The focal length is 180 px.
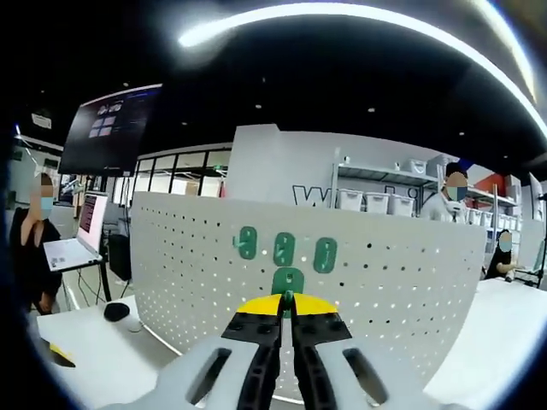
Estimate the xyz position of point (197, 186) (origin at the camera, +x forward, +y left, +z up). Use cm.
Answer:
(386.1, 203.6, 53.9)

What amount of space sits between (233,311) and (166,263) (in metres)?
0.162

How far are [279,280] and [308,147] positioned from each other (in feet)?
9.347

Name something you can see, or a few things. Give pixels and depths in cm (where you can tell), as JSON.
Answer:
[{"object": "plate", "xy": [324, 256], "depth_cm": 20.8}, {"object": "laptop", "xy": [78, 243]}, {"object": "seated person", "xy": [30, 248]}, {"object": "mouse", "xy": [114, 312]}]

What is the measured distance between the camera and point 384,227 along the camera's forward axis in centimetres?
19.2

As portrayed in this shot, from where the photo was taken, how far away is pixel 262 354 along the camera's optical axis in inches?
1.92

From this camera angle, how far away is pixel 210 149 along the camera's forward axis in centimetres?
384.1

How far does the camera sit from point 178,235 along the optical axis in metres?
0.272

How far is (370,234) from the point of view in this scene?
0.196 meters

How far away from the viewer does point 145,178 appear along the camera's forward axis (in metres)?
4.162

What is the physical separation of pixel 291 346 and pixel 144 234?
0.362 meters

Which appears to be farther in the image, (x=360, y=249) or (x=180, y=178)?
(x=180, y=178)

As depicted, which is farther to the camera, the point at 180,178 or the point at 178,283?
the point at 180,178

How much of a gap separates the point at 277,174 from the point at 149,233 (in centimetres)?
256.6

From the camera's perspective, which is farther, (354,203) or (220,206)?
(354,203)

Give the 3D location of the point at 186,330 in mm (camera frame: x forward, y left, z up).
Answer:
(261, 194, -240)

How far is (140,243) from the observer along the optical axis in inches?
12.21

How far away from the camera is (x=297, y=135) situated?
2808 millimetres
